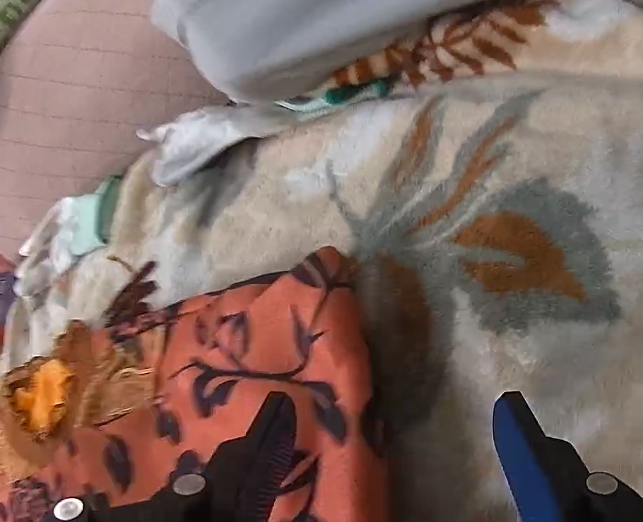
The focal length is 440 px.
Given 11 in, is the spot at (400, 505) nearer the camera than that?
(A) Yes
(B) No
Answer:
(A)
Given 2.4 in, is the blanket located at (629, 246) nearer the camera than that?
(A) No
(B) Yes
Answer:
(A)
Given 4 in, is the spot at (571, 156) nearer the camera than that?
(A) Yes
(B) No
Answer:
(B)
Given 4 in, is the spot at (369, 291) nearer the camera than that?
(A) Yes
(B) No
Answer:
(B)
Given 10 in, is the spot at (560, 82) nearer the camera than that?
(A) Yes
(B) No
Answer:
(A)
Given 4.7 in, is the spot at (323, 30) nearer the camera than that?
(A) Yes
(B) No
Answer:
(B)
